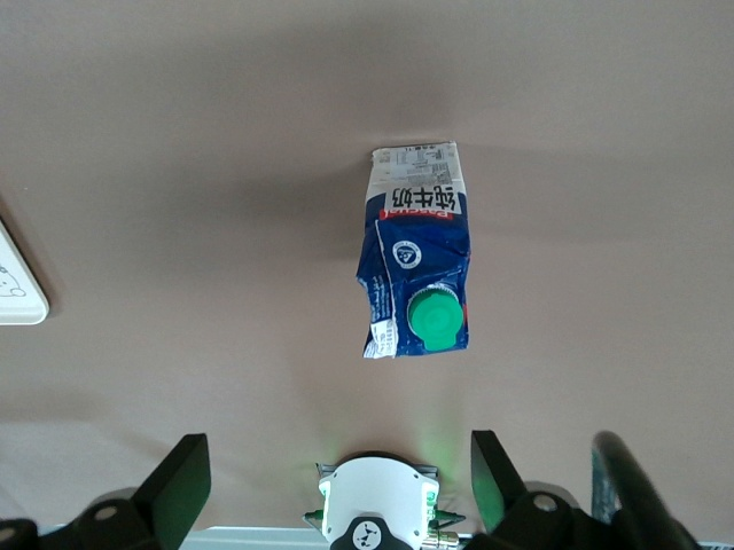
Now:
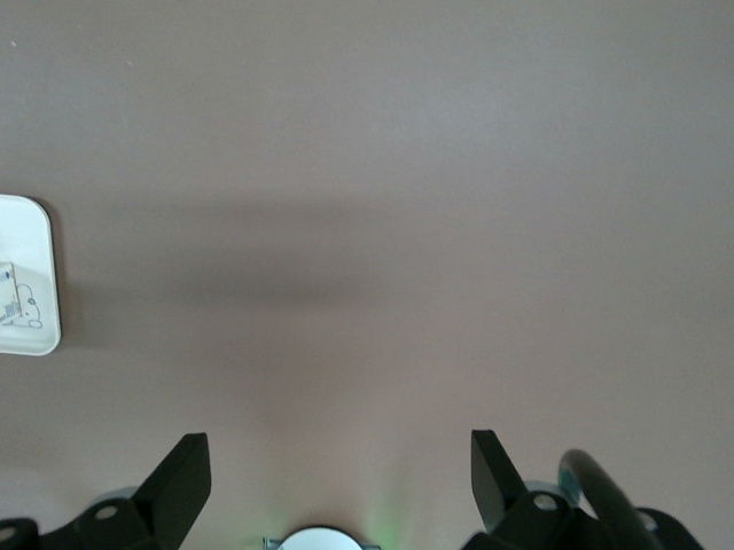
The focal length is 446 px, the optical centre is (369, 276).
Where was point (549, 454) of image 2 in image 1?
[631, 373]
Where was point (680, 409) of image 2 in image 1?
out of view
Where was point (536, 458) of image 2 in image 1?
[613, 379]
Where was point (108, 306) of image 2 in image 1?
[83, 266]
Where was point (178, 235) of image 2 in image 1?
[128, 173]
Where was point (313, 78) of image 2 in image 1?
out of view
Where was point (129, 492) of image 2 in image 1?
[175, 433]
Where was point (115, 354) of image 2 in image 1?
[111, 314]
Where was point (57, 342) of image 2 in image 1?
[47, 310]
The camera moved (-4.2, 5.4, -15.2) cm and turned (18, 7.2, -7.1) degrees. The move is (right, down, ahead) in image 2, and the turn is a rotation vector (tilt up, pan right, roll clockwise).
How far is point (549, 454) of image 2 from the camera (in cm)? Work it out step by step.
Same point in image 1: (631, 373)
Lens distortion: small
Corrected for the turn = (631, 373) rotated by (-18, -7.2, 7.1) degrees = (566, 556)
Shift in y = 556 − 454 = 102 px
Pixels from centre = 556 − 276 = 280 px
Depth = (focal length × move down − pixels from centre × move ahead) ÷ shift = (446 × 5.4 − 280 × (-15.2)) ÷ 102 = (2408.4 − (-4256)) ÷ 102 = 6664.4 ÷ 102 = 65.3 cm
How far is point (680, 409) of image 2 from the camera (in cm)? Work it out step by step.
Same point in image 1: out of view, so can't triangulate
Depth by eye ≈ 63.1 cm
